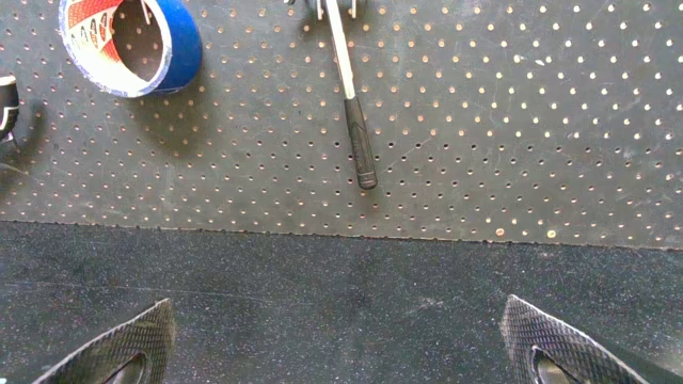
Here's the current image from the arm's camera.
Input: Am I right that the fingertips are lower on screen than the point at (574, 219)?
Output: yes
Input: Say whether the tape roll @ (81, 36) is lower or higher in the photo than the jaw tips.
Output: higher
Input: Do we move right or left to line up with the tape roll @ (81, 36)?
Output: left
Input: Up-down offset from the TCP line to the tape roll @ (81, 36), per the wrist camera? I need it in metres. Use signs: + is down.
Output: -0.053
